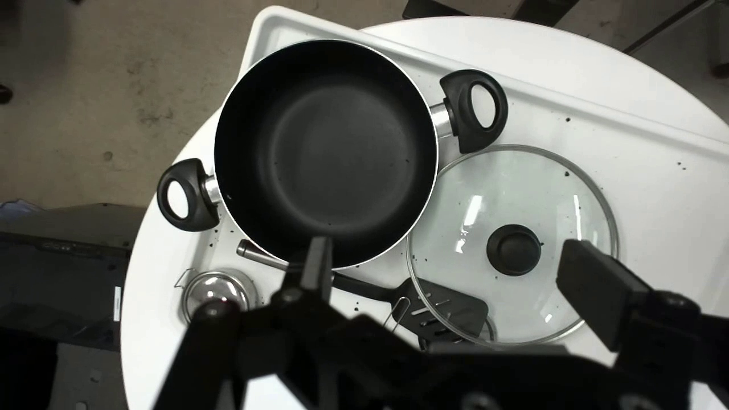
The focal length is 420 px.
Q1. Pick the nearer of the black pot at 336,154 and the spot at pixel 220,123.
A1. the spot at pixel 220,123

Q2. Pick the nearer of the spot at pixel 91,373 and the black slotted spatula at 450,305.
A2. the black slotted spatula at 450,305

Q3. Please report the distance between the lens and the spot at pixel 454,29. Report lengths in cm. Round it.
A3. It's about 52 cm away.

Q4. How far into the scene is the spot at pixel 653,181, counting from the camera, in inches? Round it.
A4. Depth: 20 in.

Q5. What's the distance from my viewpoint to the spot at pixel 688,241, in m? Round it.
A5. About 0.50 m from the camera.

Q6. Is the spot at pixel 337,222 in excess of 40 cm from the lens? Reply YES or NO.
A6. YES

